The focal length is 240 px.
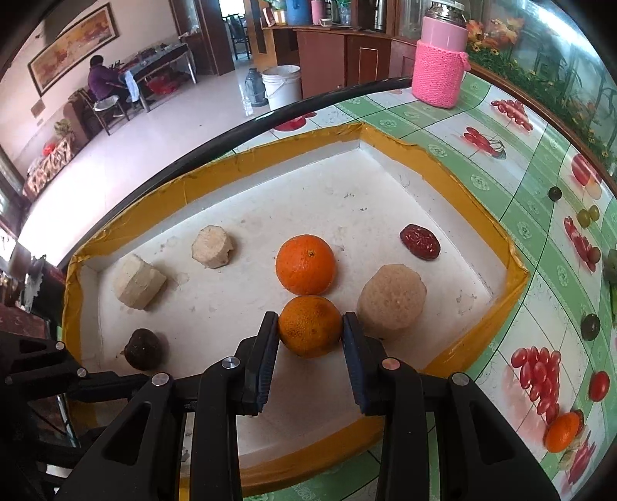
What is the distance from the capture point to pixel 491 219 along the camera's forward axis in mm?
113

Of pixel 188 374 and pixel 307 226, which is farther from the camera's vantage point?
pixel 307 226

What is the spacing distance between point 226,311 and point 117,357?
4.00 inches

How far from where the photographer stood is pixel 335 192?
0.18 m

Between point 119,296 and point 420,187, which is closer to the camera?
point 119,296

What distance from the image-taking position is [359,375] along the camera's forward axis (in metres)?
0.08

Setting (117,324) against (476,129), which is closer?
(117,324)

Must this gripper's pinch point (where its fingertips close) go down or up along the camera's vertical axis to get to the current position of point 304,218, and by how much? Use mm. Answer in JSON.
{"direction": "up", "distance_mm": 65}

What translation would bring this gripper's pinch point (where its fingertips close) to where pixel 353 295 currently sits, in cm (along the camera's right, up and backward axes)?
(2.8, 1.3, -1.3)

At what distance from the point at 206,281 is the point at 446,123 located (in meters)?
0.34

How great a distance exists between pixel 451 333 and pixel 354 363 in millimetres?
82

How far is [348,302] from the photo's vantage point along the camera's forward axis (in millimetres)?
140

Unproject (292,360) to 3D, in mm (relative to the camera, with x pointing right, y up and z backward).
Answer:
(-8, -58, -126)

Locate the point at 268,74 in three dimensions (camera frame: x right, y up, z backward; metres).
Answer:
(-0.287, 1.393, -1.398)

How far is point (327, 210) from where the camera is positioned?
0.17m

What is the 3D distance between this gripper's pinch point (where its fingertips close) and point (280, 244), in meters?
0.06

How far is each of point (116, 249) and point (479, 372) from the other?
293mm

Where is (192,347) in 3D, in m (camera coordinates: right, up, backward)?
(-0.073, -0.058, -0.131)

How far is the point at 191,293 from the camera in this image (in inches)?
5.89

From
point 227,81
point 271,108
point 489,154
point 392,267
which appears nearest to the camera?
point 392,267

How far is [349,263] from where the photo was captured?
15.3 centimetres

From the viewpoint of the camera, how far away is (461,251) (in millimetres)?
147

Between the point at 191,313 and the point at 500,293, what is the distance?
20.5 cm

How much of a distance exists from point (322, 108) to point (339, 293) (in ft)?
0.78

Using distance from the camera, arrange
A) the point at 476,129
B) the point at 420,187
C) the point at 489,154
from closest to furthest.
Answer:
the point at 420,187, the point at 489,154, the point at 476,129

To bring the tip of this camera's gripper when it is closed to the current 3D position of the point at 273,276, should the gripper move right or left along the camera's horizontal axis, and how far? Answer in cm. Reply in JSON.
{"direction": "left", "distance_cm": 2.2}

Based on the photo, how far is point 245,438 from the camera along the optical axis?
10.2 cm
